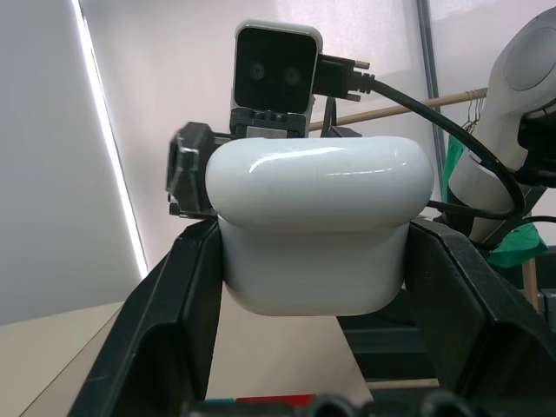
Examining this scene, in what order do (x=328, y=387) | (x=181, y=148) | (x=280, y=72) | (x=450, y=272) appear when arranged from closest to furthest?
1. (x=450, y=272)
2. (x=181, y=148)
3. (x=280, y=72)
4. (x=328, y=387)

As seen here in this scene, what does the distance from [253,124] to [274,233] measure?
0.355 ft

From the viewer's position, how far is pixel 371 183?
2.79 inches

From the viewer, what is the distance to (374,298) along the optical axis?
8.8 cm

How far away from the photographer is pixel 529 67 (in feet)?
0.704

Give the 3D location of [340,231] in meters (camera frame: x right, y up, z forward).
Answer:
(0.014, -0.005, 0.079)

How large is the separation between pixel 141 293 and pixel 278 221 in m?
0.031

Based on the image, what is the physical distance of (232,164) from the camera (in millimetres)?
75

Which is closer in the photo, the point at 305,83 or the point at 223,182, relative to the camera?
the point at 223,182

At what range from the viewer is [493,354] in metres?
0.061

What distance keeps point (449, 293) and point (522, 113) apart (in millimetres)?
219

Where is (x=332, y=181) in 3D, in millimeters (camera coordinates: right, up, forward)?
(11, 6, 72)

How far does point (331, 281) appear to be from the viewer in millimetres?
89

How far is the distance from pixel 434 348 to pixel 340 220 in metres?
0.035

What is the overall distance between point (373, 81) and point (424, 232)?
14.0 cm

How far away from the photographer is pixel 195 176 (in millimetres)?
110

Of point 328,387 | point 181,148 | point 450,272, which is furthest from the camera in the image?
point 328,387

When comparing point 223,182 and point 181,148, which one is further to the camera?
point 181,148

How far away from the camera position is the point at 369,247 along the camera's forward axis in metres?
0.086

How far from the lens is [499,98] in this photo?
0.780 ft

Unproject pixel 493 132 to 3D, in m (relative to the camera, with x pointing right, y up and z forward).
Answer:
(0.156, 0.057, 0.248)

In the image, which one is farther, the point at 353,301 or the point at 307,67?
the point at 307,67
